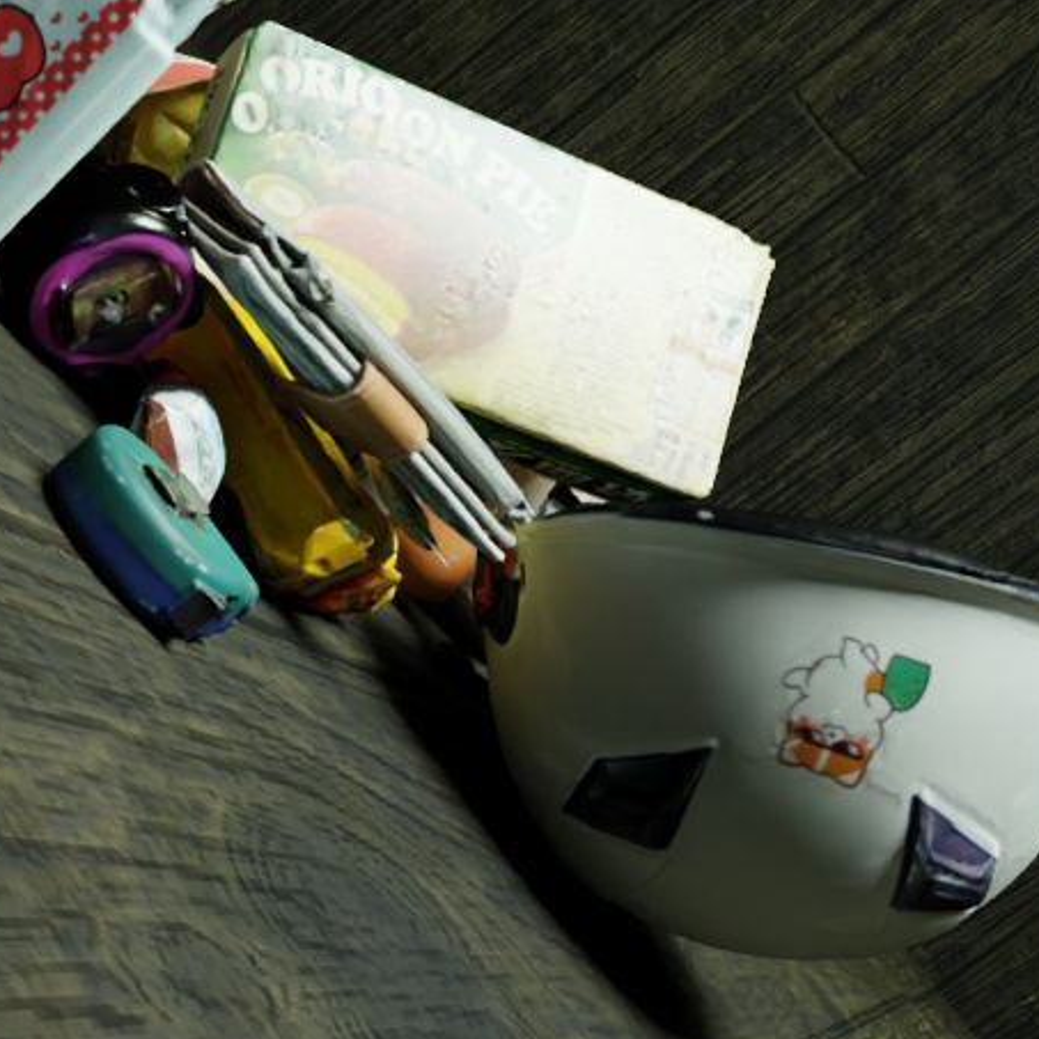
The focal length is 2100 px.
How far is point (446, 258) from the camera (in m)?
0.810
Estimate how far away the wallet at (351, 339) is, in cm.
65.1
